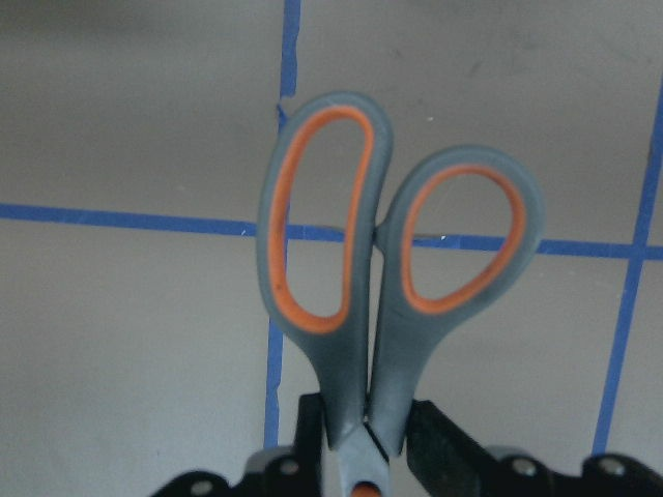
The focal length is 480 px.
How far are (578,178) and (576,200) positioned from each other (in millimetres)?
14

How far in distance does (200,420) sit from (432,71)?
282mm

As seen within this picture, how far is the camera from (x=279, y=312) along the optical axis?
14.8 cm

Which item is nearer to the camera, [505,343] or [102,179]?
[102,179]

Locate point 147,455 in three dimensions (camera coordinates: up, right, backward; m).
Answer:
(-0.147, -0.133, -0.344)

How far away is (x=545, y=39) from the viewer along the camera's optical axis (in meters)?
0.296

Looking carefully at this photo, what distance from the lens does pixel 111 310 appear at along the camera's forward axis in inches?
12.70

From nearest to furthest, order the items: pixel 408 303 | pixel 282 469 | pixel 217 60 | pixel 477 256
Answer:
1. pixel 282 469
2. pixel 408 303
3. pixel 217 60
4. pixel 477 256

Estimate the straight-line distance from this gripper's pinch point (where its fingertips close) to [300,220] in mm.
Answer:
175

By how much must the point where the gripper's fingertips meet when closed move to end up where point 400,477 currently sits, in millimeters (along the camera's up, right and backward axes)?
(-108, 37, -190)

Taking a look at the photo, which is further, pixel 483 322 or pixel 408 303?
pixel 483 322

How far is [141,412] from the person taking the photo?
33.7 centimetres

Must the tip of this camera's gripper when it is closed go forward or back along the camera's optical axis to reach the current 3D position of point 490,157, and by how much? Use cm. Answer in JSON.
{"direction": "forward", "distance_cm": 11.3}

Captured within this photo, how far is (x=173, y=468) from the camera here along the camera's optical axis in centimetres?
34.6

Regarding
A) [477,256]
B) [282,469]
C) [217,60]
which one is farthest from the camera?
[477,256]

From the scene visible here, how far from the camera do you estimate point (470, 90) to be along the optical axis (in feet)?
0.987

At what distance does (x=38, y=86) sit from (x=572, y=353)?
392 mm

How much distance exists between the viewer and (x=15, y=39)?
28.9 cm

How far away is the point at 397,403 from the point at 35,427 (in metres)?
0.310

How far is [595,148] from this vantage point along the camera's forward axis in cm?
31.0

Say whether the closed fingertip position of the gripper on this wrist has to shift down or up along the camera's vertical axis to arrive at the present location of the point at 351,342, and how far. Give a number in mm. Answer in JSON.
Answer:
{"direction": "up", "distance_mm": 30}

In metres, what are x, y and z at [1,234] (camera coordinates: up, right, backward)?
(0.010, -0.215, -0.311)

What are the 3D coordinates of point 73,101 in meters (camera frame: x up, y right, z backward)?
(0.092, -0.161, -0.297)

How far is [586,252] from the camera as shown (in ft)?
1.059

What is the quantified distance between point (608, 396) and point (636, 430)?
3.7cm

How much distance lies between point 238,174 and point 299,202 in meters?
0.043

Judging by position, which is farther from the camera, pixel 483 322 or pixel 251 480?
pixel 483 322
